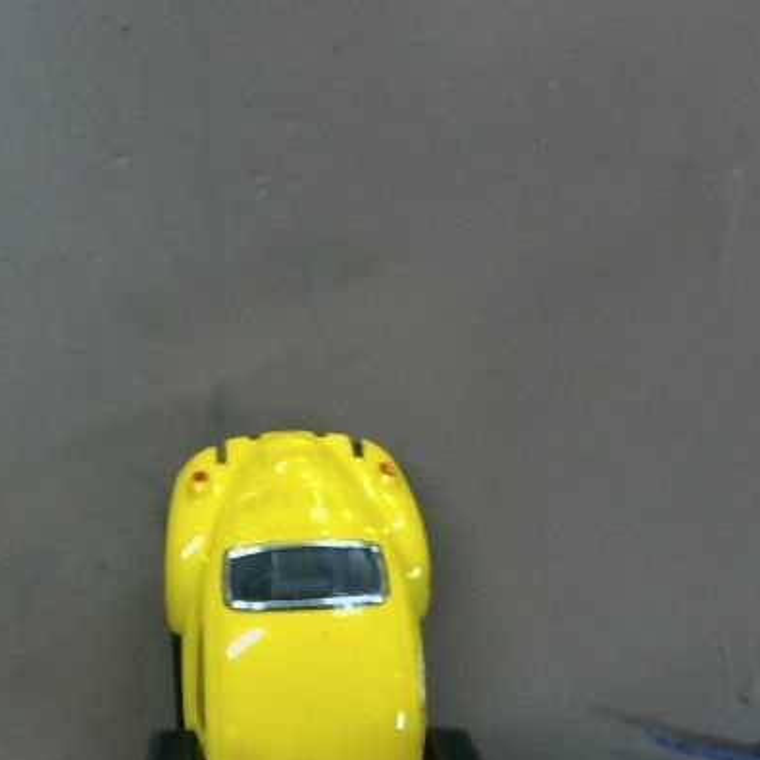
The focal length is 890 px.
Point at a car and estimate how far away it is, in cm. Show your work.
Pixel: (299, 547)
Edges: (182, 679), (423, 676)
Apparent size = √((423 − 182)² + (679 − 676)²) = 241 px
Real size ≈ 4.0 cm
Depth = focal length × real size ÷ apparent size = 890 × 4.0 ÷ 241 = 14.8 cm
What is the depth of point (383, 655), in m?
0.141
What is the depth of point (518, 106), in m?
0.165
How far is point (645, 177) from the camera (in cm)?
16.7
